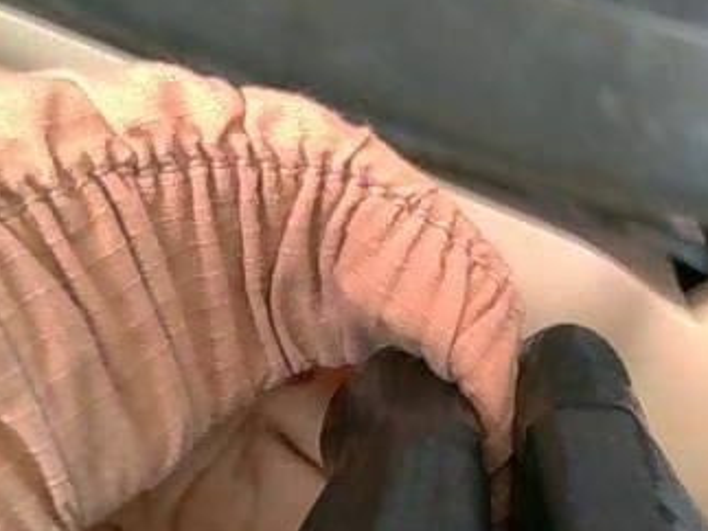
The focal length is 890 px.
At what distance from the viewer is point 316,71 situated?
274mm

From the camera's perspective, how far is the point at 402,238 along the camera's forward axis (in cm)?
8.3

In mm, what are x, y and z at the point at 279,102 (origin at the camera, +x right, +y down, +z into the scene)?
(-8, -16, 92)

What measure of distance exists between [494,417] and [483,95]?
8.11 inches

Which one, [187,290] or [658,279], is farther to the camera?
[658,279]

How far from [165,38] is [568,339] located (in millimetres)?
222

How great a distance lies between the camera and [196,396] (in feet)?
0.296

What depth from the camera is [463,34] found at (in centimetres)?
26.7

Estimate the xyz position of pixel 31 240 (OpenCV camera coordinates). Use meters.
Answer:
(-0.028, -0.002, 0.080)

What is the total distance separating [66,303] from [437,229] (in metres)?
0.035

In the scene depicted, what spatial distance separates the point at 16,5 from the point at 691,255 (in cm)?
21.8

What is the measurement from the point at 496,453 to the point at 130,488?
3.7cm

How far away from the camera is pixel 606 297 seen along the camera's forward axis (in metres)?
0.267

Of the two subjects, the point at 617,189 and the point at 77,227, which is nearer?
the point at 77,227

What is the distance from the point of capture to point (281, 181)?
8.8 centimetres

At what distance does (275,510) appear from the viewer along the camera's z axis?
10.3 centimetres

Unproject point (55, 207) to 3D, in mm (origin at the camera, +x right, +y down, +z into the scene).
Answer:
(-27, -5, 81)

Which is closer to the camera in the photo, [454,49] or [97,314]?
[97,314]

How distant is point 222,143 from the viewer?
8.8cm

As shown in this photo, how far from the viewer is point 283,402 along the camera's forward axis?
9.8cm
